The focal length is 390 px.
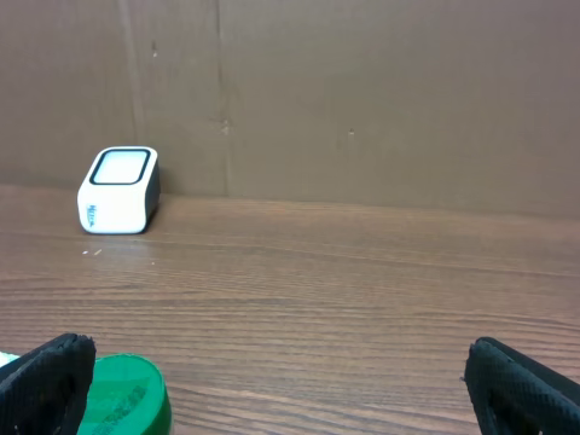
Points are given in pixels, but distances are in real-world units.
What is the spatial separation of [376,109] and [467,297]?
287mm

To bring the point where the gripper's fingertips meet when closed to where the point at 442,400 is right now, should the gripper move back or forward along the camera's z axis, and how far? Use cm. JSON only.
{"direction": "forward", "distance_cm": 20.8}

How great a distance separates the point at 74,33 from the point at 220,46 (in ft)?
0.733

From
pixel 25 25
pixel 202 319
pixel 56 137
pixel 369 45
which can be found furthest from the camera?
pixel 56 137

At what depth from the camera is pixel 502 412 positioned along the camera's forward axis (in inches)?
3.28

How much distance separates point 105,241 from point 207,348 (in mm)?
255

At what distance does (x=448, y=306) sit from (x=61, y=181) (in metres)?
0.651

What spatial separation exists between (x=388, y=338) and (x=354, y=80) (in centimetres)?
35.6

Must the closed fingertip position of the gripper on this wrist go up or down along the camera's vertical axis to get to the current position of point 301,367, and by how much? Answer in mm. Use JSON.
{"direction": "down", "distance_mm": 92}

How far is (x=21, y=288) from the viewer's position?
419 mm

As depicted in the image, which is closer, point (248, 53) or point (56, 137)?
point (248, 53)

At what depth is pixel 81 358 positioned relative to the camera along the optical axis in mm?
92

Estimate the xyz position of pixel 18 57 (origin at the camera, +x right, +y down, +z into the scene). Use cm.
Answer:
(-42.2, -24.9, 59.4)

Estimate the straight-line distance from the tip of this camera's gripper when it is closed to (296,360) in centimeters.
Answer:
25.7

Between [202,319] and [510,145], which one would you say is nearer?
[202,319]

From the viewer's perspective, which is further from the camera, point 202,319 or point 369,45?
point 369,45

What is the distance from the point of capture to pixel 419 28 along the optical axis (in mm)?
511

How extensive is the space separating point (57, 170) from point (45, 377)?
0.703 meters

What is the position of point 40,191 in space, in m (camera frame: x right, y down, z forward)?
(-0.430, -0.045, 0.661)

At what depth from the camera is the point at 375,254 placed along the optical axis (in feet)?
1.625

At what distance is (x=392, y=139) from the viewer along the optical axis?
579 mm

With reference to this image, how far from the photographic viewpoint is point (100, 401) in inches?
7.88

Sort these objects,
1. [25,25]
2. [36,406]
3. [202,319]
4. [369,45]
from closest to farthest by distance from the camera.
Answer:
[36,406]
[202,319]
[369,45]
[25,25]

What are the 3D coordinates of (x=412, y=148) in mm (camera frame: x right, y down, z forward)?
(181, -102, 580)

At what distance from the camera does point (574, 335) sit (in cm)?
36.9

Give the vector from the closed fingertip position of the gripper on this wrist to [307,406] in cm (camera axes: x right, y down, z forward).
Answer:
(1.5, 10.8, 20.1)

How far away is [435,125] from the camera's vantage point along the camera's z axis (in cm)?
56.2
